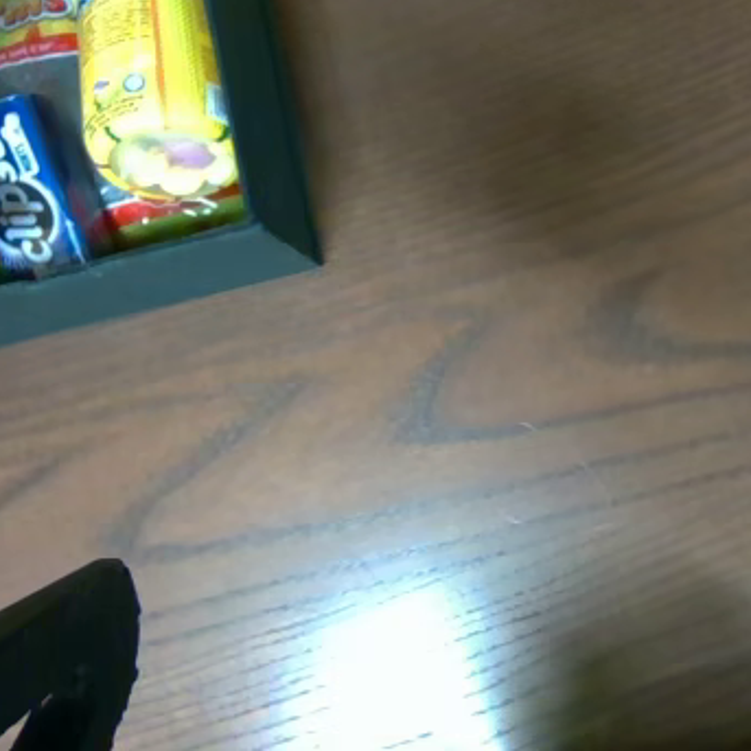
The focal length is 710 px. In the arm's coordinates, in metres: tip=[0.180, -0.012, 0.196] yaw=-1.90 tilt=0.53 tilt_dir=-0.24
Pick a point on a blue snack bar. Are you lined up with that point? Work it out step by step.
Blue snack bar: pixel (33, 224)
Where the gripper would land: (500, 482)
Offset right in the picture: about -0.178 m
Offset up in the picture: about 0.099 m
Picture right, in the arm's axes = (cos(yaw), sin(yaw)) = (cos(-1.90), sin(-1.90)) = (-0.323, -0.946)
Picture up, in the arm's axes = (-sin(yaw), cos(yaw)) = (0.946, -0.323)
Move = offset right * picture right + offset up * picture up = -0.178 * (-0.323, -0.946) + 0.099 * (0.946, -0.323) = (0.151, 0.136) m
Goal = tip + move = (0.180, -0.012) + (0.151, 0.136) = (0.331, 0.124) m
Distance to move = sqrt(0.151^2 + 0.136^2) = 0.203 m
Lined up (within 0.02 m)? 0.203 >= 0.02, so no
